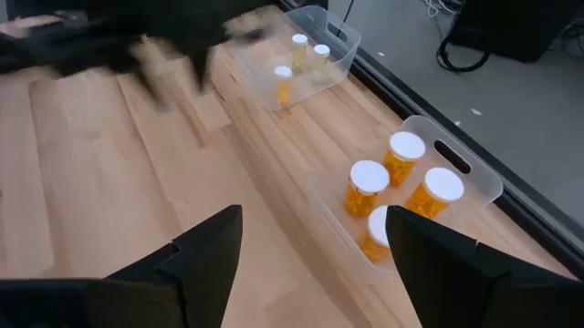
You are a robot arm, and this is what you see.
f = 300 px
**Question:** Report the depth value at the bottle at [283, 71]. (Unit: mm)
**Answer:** 458 mm.

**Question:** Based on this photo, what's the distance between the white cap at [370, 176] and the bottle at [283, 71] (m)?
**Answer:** 0.222 m.

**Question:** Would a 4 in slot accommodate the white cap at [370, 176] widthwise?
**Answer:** Yes.

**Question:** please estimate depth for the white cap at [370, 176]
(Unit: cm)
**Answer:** 34.1 cm.

